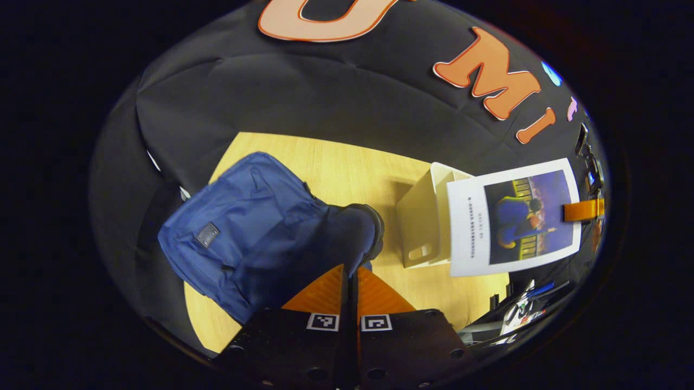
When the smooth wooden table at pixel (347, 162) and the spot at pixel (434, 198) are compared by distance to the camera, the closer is the spot at pixel (434, 198).
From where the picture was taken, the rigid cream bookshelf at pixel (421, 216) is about 38.6 centimeters away.
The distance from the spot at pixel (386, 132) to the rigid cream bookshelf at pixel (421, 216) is 33.6 centimeters.
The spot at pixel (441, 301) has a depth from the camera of 36.4 centimeters.
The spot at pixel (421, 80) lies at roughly 31.2 centimeters from the camera.
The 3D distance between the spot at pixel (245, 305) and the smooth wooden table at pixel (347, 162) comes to 52.6 centimeters.
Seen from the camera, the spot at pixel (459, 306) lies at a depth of 36.4 centimeters.
